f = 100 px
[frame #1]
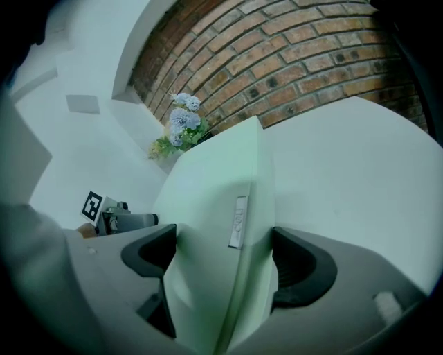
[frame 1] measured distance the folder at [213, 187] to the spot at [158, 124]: 0.663 meters
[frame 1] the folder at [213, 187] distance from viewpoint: 0.103 meters
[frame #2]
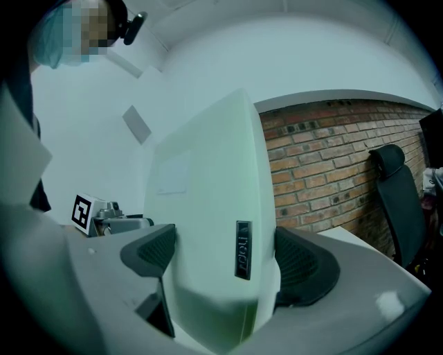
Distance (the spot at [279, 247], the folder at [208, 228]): 0.074 meters
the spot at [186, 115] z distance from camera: 0.519 meters
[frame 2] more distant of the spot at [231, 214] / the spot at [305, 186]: the spot at [305, 186]
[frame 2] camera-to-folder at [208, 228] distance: 0.093 meters
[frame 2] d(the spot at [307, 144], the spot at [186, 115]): 0.661 meters
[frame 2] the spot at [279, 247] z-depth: 0.084 meters
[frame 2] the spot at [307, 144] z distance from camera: 0.436 meters
